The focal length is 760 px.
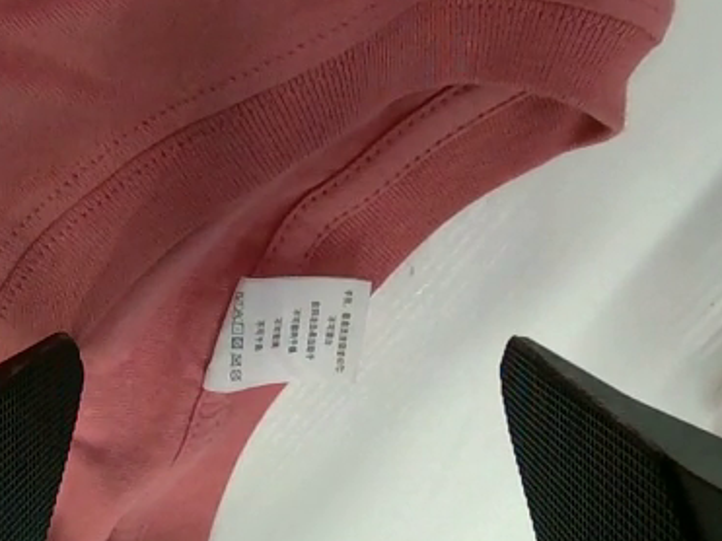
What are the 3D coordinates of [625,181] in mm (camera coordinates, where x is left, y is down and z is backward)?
(-63, -21, -186)

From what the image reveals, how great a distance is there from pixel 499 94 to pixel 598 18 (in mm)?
23

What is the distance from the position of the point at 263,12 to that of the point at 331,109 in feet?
0.068

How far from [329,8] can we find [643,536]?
95 mm

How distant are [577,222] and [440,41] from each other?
0.231 feet

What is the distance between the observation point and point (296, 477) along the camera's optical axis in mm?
213

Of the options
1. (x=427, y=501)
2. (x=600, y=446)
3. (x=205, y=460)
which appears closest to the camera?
(x=600, y=446)

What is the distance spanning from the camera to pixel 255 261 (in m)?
0.158

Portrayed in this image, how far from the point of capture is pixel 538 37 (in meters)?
0.137

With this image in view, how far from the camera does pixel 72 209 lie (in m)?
0.140

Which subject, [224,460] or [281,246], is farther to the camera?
[224,460]

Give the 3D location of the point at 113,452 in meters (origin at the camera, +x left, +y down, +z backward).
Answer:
(0.055, 0.040, -0.166)

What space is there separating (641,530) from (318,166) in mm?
89

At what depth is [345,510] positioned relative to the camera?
22.6 centimetres

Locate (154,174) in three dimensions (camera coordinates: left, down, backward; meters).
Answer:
(0.038, -0.018, -0.139)

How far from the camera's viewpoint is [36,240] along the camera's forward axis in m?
0.142

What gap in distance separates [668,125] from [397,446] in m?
0.109

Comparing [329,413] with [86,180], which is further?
[329,413]

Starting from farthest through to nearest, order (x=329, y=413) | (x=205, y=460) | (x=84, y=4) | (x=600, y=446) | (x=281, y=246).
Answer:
(x=329, y=413) > (x=205, y=460) > (x=281, y=246) > (x=84, y=4) > (x=600, y=446)

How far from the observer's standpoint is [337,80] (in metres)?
0.137

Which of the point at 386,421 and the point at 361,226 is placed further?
the point at 386,421

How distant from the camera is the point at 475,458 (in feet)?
0.749

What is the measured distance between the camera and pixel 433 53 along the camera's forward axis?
0.452 feet
